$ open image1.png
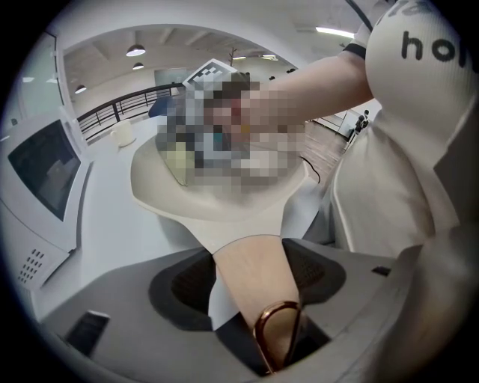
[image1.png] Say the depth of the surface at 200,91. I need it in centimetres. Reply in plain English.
Along the camera's viewing axis, the surface at 200,91 is 11.1 cm out.
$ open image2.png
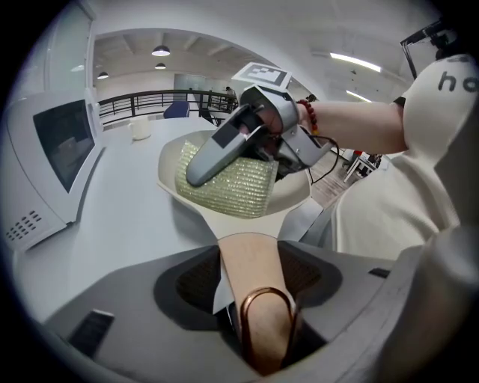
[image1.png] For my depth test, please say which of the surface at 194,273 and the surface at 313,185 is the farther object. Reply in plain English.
As for the surface at 194,273 and the surface at 313,185, the farther away is the surface at 313,185.
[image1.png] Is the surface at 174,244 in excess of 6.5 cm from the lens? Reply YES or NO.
YES.
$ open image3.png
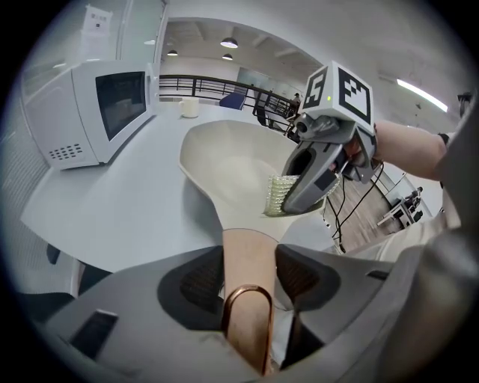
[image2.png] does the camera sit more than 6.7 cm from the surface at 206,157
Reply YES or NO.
YES.
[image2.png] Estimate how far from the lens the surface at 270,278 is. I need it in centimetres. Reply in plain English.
The depth at the surface at 270,278 is 6.9 cm.
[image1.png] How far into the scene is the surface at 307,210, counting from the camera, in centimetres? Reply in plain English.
Relative to the camera, the surface at 307,210 sits at a depth of 22.5 cm.
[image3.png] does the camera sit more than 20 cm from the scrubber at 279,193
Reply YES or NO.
NO.
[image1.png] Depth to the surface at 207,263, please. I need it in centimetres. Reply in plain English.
From the lens, the surface at 207,263 is about 8.6 cm away.
